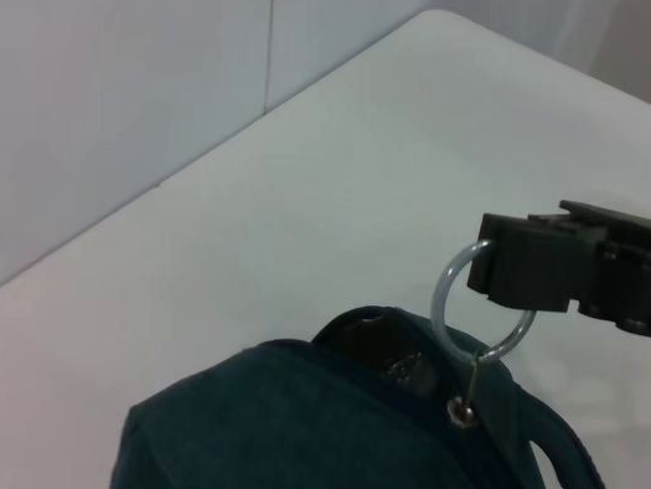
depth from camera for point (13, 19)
In this image, the depth of point (13, 19) is roughly 348 mm.
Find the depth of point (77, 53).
Point (77, 53) appears at a camera distance of 391 mm.
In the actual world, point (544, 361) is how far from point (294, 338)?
The estimated distance from point (294, 338) to point (544, 361) is 153 mm.
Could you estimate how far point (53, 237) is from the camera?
Seen from the camera, point (53, 237) lies at a depth of 458 mm.
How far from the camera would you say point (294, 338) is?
Point (294, 338) appears at a camera distance of 447 mm.
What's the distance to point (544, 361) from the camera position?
The distance between the lens and point (544, 361) is 459 mm.
